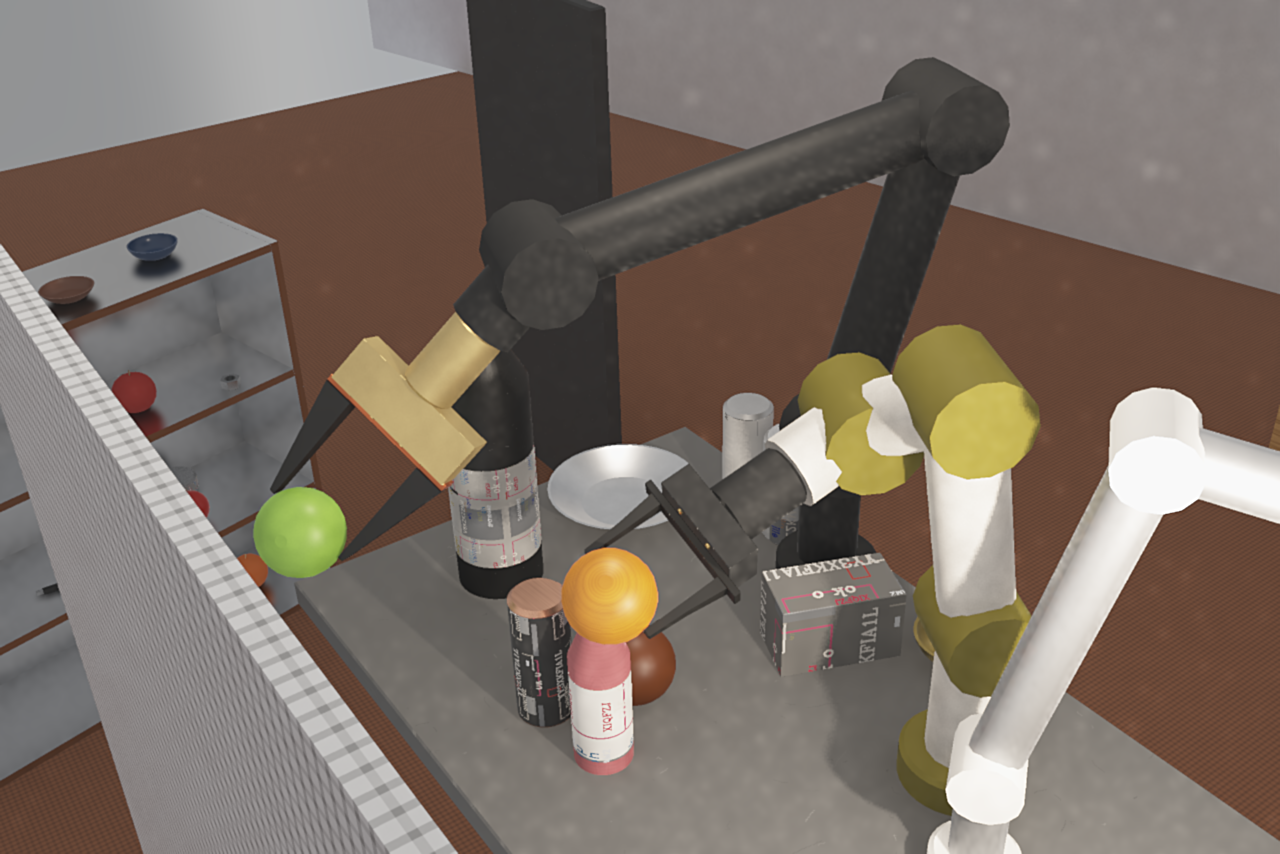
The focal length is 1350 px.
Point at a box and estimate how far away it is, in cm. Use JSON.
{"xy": [832, 614], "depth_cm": 123.2}
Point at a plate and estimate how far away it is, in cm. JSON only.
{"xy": [610, 483], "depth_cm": 153.2}
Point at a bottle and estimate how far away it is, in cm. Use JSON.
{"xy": [498, 484], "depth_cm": 129.5}
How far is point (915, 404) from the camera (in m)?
0.937
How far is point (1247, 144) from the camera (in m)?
3.819
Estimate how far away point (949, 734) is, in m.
1.093
